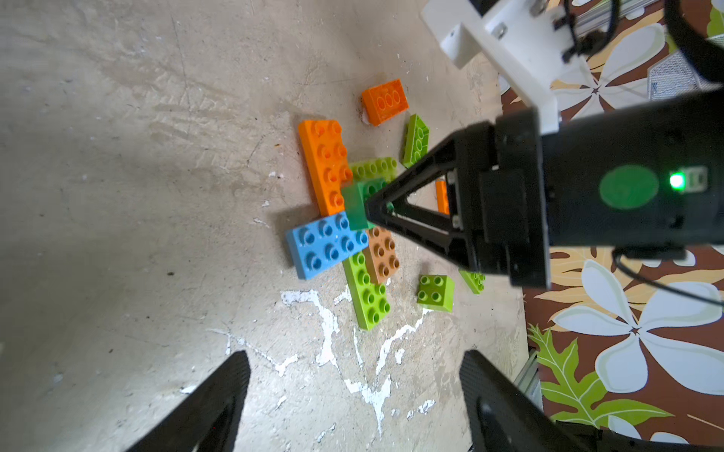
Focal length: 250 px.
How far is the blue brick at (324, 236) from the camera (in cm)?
16.0
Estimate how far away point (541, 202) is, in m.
0.091
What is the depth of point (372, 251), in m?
0.206
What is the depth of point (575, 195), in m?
0.102
